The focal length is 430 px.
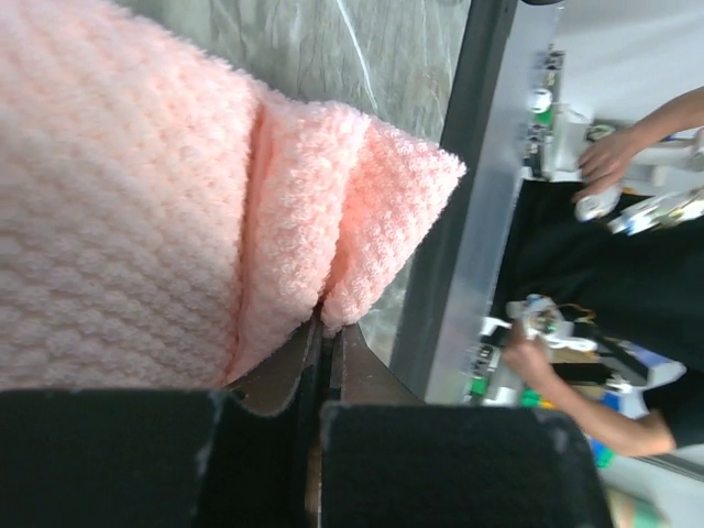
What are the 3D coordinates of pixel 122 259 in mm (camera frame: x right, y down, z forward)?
(-44, -1, 83)

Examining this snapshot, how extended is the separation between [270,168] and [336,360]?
0.05 metres

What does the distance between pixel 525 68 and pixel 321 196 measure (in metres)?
0.51

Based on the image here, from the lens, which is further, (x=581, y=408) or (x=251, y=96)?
(x=581, y=408)

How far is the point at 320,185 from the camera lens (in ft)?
0.34

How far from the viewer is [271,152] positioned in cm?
10.4

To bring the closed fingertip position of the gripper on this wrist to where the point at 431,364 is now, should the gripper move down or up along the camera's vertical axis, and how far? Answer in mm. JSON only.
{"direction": "down", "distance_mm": 72}

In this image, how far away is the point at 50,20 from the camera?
63mm

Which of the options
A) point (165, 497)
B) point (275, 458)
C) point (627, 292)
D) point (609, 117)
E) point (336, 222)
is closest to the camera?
point (165, 497)

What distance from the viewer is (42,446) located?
0.103 feet

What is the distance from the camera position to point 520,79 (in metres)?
0.50

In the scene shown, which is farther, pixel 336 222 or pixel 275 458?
pixel 336 222

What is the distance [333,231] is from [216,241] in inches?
1.20

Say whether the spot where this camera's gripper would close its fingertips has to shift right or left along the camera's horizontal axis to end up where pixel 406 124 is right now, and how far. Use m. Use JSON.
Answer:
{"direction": "right", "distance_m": 0.034}

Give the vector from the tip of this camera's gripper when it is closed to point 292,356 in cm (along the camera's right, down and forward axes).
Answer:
(-0.7, 0.3, -5.1)

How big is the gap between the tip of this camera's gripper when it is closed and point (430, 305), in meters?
0.20

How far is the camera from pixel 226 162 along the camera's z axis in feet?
0.32

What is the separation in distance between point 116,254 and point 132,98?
2.9 cm

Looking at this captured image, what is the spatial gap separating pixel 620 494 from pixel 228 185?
279.9 cm

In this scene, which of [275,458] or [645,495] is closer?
[275,458]

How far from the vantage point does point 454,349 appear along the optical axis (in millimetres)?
509

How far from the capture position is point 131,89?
75 mm

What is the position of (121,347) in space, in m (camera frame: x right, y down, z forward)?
(-0.047, 0.017, 0.088)

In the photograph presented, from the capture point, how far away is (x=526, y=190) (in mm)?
999

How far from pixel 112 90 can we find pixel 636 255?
1.04 m

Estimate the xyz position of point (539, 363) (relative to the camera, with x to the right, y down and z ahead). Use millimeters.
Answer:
(416, 213, 943)

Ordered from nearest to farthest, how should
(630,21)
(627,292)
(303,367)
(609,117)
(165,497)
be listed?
(165,497), (303,367), (627,292), (630,21), (609,117)
